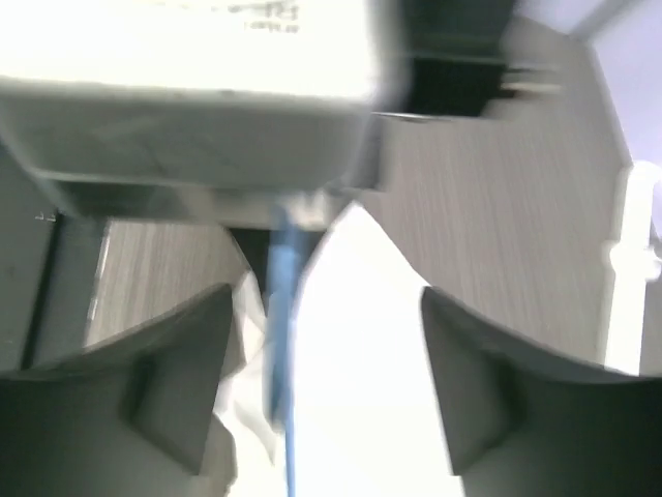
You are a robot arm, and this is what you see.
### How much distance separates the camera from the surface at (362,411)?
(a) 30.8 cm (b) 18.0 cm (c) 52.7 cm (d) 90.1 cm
(a)

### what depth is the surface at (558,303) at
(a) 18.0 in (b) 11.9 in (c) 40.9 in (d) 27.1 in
(a)

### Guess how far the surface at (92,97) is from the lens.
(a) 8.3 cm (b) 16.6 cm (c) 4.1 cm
(c)

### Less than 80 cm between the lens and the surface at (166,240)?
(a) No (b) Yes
(b)

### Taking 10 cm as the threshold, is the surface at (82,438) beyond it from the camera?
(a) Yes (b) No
(b)

